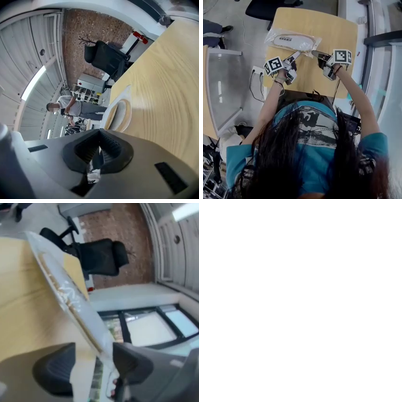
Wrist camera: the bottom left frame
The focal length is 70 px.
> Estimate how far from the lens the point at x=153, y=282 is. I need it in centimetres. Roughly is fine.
Approximately 222 centimetres.
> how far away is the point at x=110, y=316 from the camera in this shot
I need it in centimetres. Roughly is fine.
It's about 155 centimetres away.
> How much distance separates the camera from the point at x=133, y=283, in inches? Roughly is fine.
It's about 91 inches away.
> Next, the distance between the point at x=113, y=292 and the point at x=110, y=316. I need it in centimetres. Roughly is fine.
roughly 72 centimetres
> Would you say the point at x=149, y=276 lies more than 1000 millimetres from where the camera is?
Yep
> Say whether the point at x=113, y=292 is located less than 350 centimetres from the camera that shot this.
Yep
